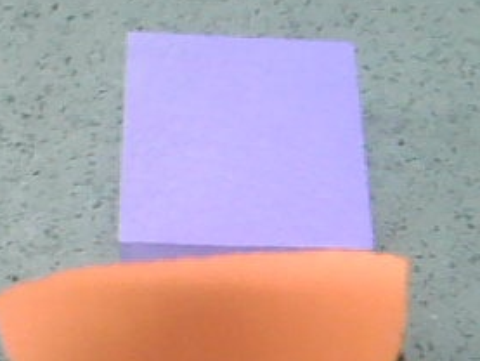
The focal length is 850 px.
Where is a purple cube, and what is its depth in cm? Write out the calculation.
Position in the image: (245, 155)
Edge pixels: (123, 146), (363, 146)
Size in the image = 363 - 123 = 240 px
Physical size ~ 5.9 cm
Distance from the camera = focal length * physical size / size in the image = 850 * 5.9 / 240 = 20.9 cm
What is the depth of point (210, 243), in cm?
19.7
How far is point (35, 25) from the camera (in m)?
0.30
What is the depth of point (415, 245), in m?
0.27
